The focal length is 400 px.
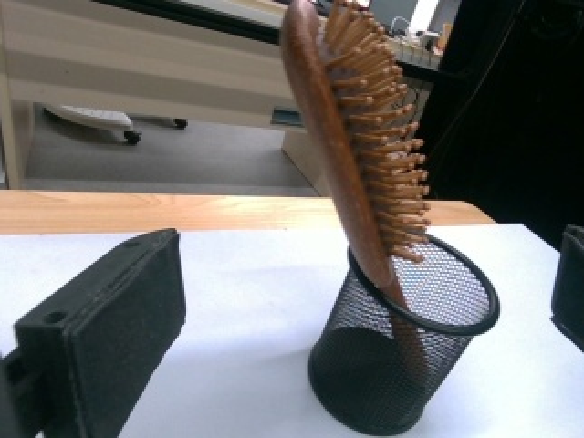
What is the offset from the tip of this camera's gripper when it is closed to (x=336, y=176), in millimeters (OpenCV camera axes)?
(-3, -23, 35)

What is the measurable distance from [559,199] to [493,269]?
104.0 centimetres

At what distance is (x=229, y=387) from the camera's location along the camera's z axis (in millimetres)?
238

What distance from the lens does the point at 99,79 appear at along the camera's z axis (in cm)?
123.0

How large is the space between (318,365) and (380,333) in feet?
0.22

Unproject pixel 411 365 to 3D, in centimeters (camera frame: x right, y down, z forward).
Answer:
(6.3, 7.7, 20.2)

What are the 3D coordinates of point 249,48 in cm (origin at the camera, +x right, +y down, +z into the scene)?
(-13.6, -55.4, 129.8)

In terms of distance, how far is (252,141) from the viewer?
2194mm

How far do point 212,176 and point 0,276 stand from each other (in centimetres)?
151.9

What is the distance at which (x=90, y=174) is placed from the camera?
1548 millimetres

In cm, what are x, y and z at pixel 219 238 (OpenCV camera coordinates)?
(-6.3, 1.7, 36.2)

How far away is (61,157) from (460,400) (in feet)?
5.58

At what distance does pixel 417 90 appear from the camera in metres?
1.57

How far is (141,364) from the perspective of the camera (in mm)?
78

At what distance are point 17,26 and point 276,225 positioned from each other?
1.08m

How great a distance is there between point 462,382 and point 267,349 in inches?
5.78

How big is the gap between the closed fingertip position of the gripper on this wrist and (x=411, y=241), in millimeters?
58

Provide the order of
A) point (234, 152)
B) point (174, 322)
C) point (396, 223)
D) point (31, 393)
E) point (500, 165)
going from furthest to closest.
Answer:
1. point (234, 152)
2. point (500, 165)
3. point (396, 223)
4. point (174, 322)
5. point (31, 393)

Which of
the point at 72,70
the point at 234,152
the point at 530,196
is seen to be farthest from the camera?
the point at 234,152

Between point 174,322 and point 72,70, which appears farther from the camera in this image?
point 72,70

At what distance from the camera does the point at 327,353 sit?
9.48 inches

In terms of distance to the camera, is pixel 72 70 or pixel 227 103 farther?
pixel 227 103

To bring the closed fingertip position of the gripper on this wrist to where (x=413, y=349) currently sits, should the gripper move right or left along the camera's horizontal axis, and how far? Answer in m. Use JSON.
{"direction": "right", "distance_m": 0.041}

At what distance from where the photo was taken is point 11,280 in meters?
0.27

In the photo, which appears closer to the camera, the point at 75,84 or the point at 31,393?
the point at 31,393

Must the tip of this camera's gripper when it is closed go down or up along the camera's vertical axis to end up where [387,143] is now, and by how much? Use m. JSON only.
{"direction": "up", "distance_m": 0.035}

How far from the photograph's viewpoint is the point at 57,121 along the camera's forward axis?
71.91 inches
